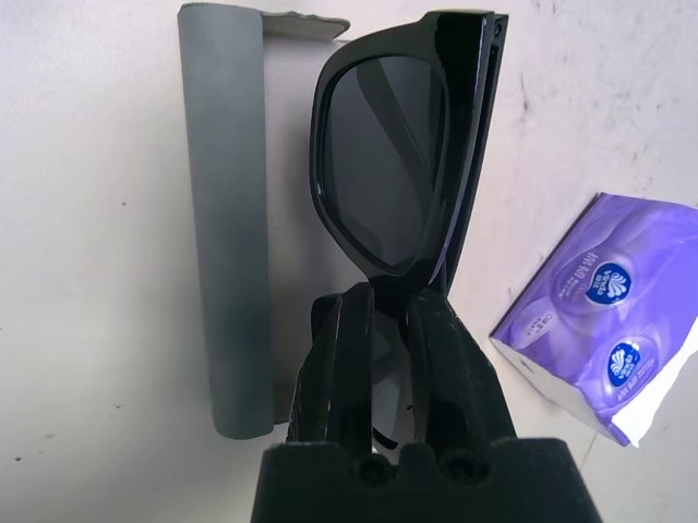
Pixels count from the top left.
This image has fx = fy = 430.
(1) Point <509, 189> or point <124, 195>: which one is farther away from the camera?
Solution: Point <509, 189>
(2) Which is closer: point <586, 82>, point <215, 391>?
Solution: Point <215, 391>
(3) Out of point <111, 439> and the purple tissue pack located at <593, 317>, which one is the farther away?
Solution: The purple tissue pack located at <593, 317>
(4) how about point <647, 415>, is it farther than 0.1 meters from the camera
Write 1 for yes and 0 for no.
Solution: 1
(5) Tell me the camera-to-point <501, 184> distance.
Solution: 0.230 meters
